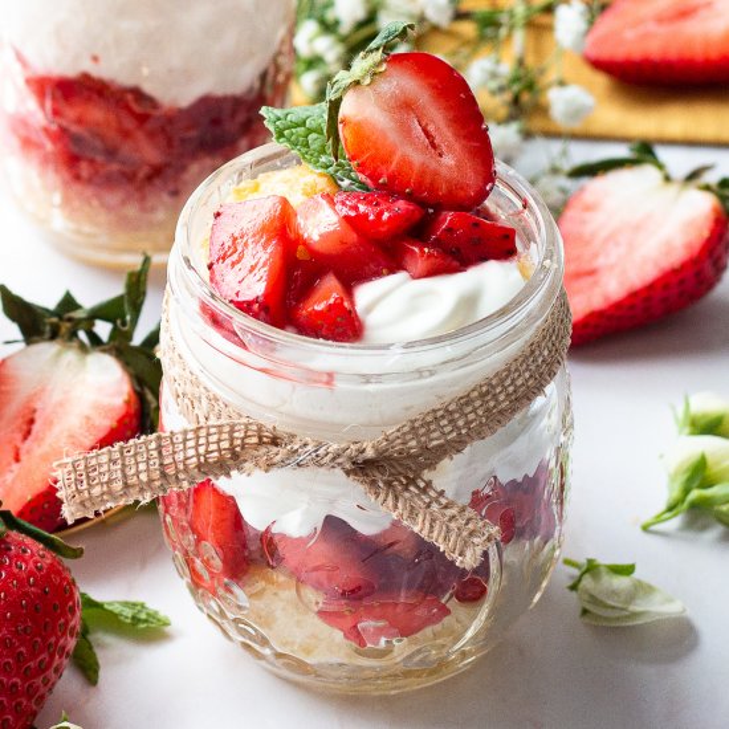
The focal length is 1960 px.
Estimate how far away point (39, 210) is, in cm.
51.6
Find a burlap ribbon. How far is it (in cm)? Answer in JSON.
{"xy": [354, 459], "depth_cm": 34.6}
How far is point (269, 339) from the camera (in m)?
0.34
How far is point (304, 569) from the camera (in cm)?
36.3
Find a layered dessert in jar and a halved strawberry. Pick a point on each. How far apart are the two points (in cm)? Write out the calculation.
Layered dessert in jar: at (357, 371), depth ≈ 34.3 cm
Halved strawberry: at (419, 134), depth ≈ 36.5 cm
Offset across the image ≈ 4.6 cm
Depth offset = 36.5 - 34.3 = 2.2 cm
Distance = √(offset across the image² + depth offset²) = √(4.6² + 2.2²) = 5.1 cm
